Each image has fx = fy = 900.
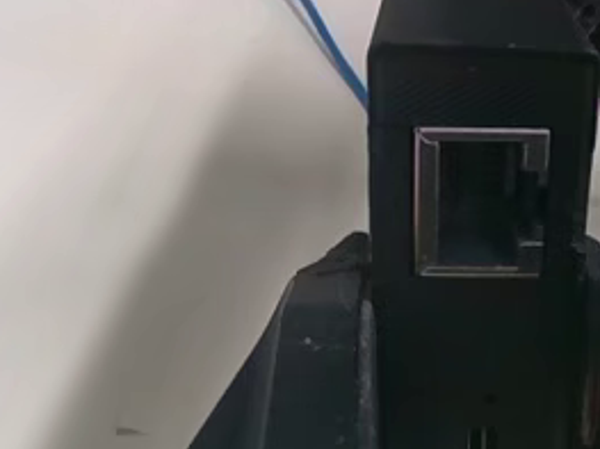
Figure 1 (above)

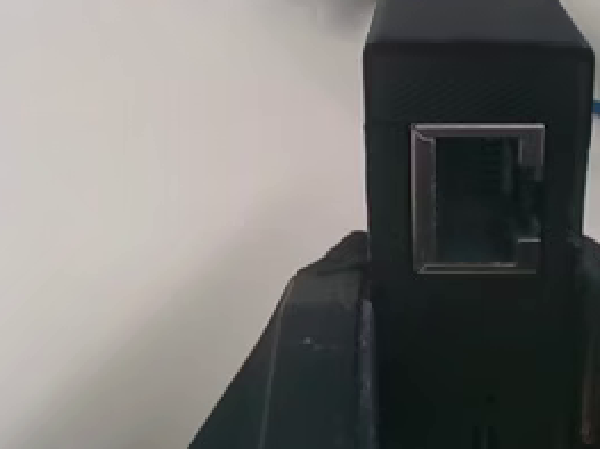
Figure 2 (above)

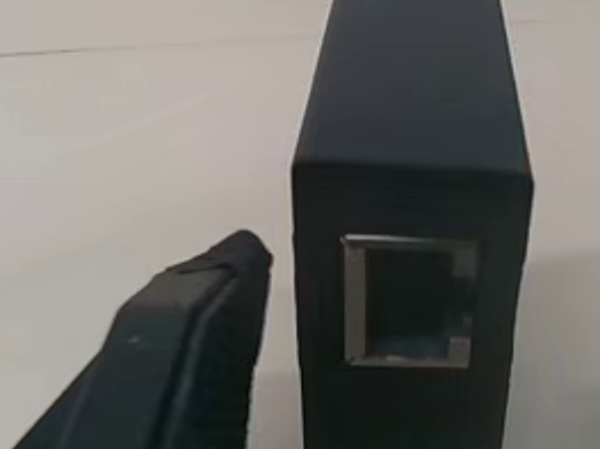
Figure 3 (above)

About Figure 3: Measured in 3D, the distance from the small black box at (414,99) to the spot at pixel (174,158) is 10.6 centimetres.
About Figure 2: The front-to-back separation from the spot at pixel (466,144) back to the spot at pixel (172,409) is 10.9 centimetres.
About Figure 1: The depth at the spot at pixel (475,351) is 8.3 centimetres.
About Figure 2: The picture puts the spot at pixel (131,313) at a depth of 20.1 centimetres.
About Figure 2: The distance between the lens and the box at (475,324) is 8.1 centimetres.
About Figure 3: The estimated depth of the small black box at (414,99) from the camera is 8.4 centimetres.
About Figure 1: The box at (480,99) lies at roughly 7.8 centimetres from the camera.
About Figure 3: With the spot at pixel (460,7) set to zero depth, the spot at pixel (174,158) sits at 7.5 centimetres.
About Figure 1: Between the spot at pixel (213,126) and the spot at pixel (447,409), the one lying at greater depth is the spot at pixel (213,126).
